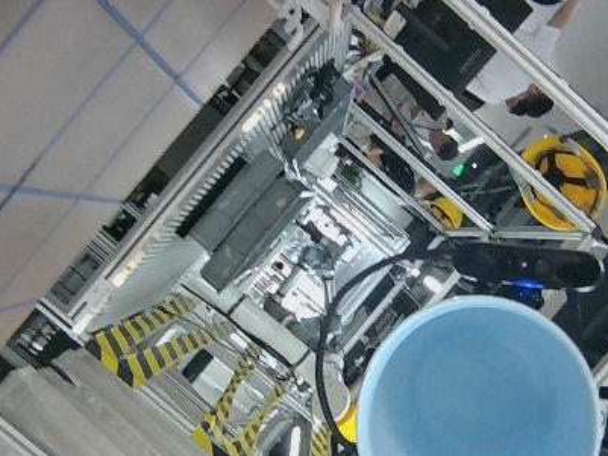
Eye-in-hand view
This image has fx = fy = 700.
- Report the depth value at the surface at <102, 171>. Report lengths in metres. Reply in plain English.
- 1.124 metres or so.
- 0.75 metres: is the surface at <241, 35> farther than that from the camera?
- Yes
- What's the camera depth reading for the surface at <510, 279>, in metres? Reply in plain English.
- It's about 0.423 metres away.
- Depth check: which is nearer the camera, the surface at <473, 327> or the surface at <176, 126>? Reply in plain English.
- The surface at <473, 327> is closer to the camera.
